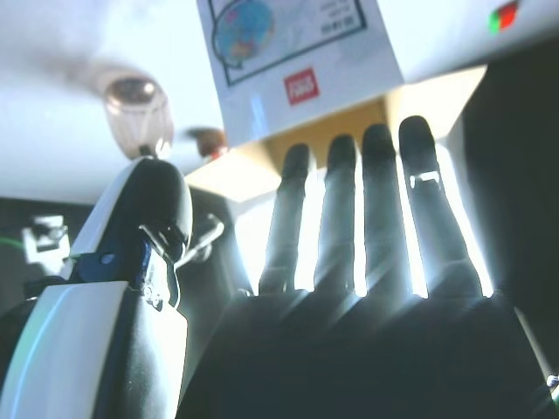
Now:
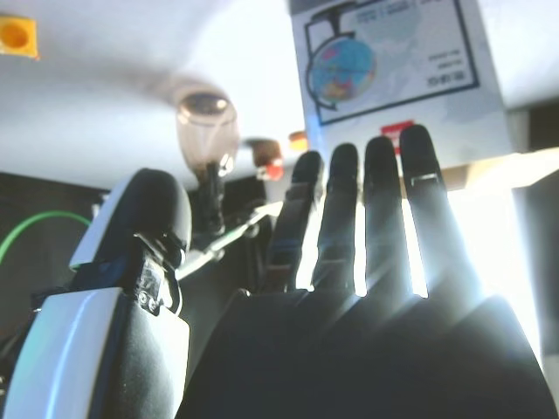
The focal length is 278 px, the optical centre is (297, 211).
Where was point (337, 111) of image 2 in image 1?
[243, 69]
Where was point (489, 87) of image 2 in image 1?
[375, 27]
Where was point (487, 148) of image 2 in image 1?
[380, 84]
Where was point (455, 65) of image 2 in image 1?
[344, 11]
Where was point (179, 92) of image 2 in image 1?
[102, 80]
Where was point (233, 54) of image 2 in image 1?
[147, 32]
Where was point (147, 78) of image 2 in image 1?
[63, 65]
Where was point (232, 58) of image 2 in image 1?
[148, 36]
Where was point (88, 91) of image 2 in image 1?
[4, 85]
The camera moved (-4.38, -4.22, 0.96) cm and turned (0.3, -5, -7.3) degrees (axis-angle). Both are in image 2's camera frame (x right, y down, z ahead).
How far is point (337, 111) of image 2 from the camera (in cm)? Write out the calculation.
Match in image 1: (243, 69)
Lens distortion: small
Corrected for the turn = (243, 69) rotated by (-0.3, 5, 7.3) degrees = (286, 68)
Parallax in x = 286 − 337 = -51 px
Pixels from centre = 286 − 297 = -11 px
Depth = (focal length × move right − pixels from centre × move ahead) ÷ parallax = (278 × (-4.38) − (-11) × 0.96) ÷ (-51) = (-1217.64 − (-10.56)) ÷ (-51) = -1207.08 ÷ (-51) = 23.7 cm
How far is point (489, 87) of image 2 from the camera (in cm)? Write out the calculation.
Match in image 1: (375, 27)
Lens distortion: too large to triangulate
Depth by eye ≈ 19.9 cm
